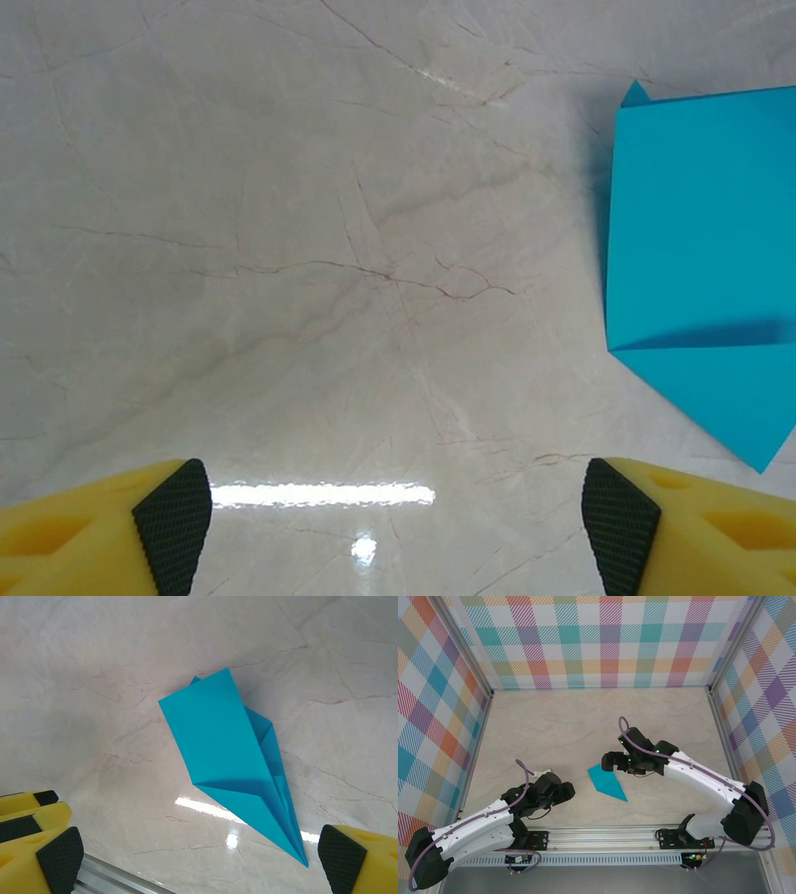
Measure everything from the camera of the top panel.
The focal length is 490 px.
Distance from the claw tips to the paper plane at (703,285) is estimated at 6.6 inches.
